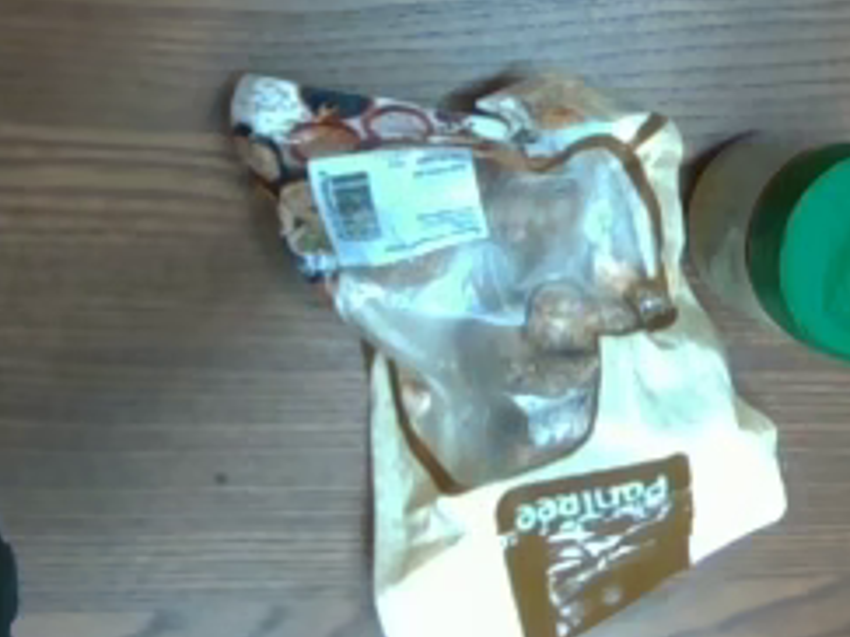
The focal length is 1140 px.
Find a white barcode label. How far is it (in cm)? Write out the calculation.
Pixel: (393, 194)
Edge pixels: (324, 216), (478, 187)
Size in pixels = sqrt((478 - 324)^2 + (216 - 187)^2) = 157 px
Actual size: about 4.8 cm
Distance = focal length * actual size / size in pixels = 1140 * 4.8 / 157 = 34.9 cm
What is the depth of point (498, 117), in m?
0.36
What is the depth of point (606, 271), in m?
0.38
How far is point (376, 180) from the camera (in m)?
0.34
